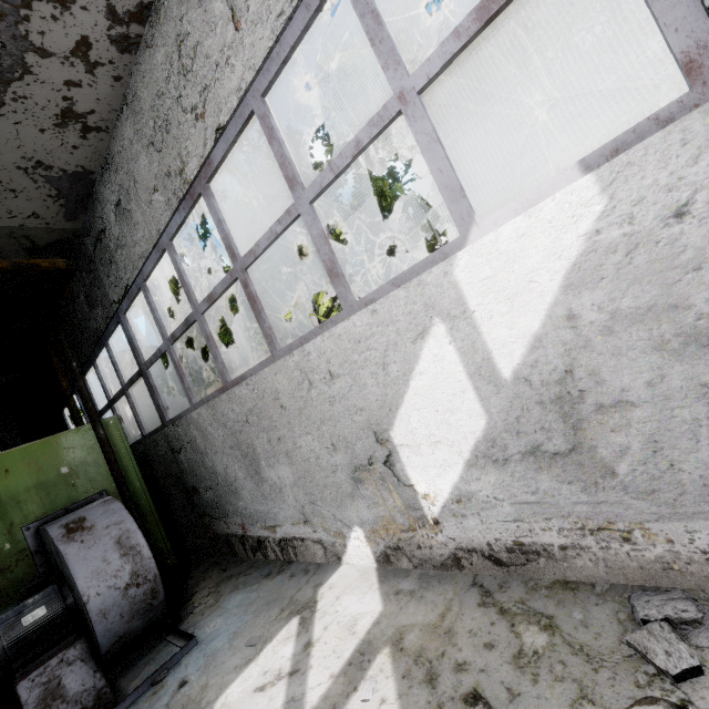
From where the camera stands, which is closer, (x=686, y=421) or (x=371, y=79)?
(x=686, y=421)

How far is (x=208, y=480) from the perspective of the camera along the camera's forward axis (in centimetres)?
616

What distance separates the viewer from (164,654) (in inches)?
164

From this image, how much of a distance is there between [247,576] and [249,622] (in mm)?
1277

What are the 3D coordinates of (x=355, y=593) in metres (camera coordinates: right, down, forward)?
(0.01, 2.49, 3.70)

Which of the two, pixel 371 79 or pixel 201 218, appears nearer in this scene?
pixel 371 79

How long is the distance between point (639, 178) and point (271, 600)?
523 cm

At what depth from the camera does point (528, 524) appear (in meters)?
2.79

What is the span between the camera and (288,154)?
11.4 ft

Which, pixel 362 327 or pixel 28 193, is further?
pixel 28 193

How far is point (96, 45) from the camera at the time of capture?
167 inches

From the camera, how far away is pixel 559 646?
224cm

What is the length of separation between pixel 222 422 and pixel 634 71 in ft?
28.3

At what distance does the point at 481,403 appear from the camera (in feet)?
9.16

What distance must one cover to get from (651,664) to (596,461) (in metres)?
1.06

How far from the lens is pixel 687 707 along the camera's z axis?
5.53 ft

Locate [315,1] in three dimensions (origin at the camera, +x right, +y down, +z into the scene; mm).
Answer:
(-321, -2879, 2893)

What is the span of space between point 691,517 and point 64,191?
8.80m

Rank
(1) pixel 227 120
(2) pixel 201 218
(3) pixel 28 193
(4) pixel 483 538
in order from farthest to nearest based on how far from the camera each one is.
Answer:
(2) pixel 201 218, (3) pixel 28 193, (1) pixel 227 120, (4) pixel 483 538

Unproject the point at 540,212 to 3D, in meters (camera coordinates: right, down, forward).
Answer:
(1.18, -0.90, 2.25)

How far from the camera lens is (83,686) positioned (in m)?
3.51

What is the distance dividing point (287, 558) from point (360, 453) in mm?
2613

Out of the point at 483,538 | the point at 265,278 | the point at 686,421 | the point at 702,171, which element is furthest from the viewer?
the point at 265,278
